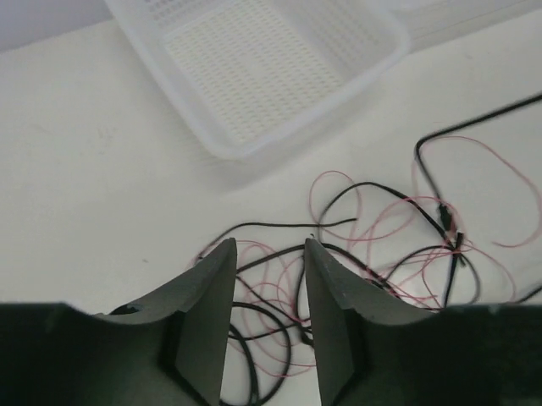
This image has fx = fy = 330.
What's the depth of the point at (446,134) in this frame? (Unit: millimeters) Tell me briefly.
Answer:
The range from the camera to the point at (446,134) is 435 mm.
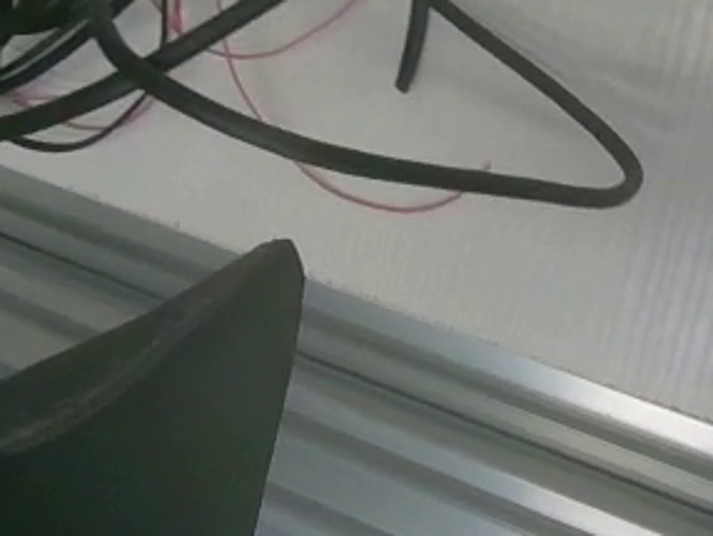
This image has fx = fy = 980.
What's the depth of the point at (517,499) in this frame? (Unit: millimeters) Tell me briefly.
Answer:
The range from the camera to the point at (517,499) is 329 mm.
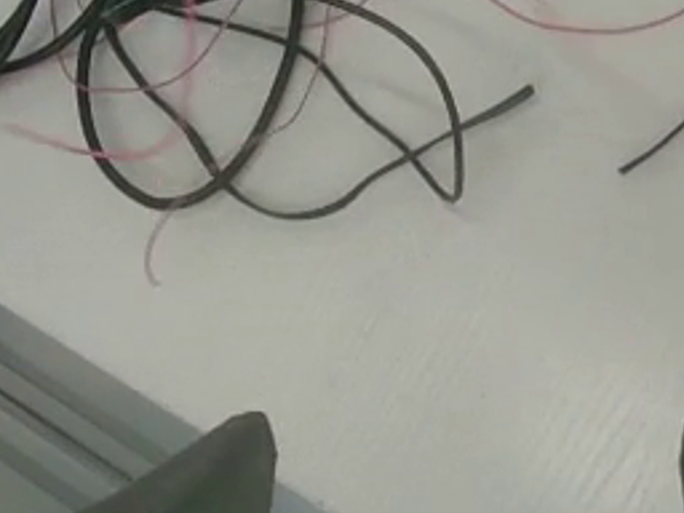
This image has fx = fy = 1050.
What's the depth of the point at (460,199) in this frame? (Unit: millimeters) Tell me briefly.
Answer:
The range from the camera to the point at (460,199) is 434 mm.
